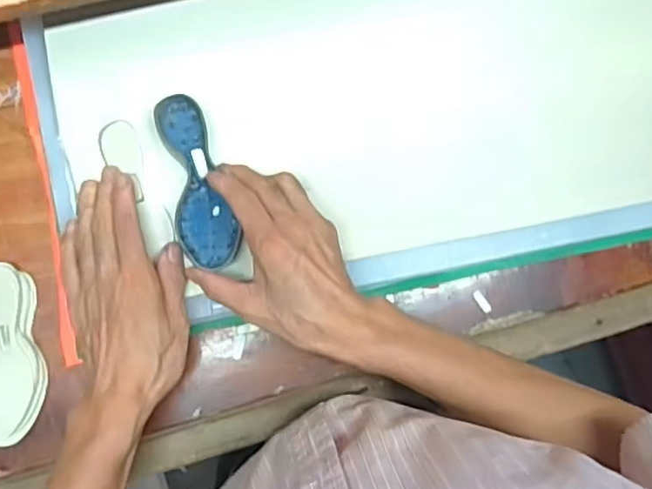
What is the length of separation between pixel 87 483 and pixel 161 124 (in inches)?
10.24

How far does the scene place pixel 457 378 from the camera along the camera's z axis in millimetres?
409

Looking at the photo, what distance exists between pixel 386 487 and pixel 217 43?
459 millimetres

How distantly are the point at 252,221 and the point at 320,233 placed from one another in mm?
52

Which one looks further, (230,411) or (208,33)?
(208,33)

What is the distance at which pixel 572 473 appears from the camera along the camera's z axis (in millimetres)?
307

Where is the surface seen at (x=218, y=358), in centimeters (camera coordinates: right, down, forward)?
(-9.6, 10.1, 54.2)

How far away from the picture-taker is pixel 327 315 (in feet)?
1.391

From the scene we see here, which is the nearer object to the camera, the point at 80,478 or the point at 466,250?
the point at 80,478

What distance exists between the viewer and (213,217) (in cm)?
47.5

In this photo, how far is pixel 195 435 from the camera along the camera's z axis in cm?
51.7

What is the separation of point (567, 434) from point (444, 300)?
7.19 inches

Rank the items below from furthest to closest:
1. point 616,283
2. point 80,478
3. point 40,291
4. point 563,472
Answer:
point 616,283 → point 40,291 → point 80,478 → point 563,472

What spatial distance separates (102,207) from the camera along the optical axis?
18.27 inches

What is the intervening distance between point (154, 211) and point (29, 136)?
14.0 cm

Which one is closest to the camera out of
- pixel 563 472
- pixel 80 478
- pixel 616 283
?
pixel 563 472

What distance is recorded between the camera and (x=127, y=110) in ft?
1.891

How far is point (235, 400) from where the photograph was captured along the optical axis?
530 millimetres

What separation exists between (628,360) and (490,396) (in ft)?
3.669

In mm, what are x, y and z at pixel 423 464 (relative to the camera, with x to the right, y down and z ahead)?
(54, 121, 336)

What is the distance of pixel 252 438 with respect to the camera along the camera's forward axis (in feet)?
1.667

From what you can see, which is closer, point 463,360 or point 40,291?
point 463,360

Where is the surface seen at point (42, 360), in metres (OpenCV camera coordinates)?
(-0.237, 0.097, 0.512)
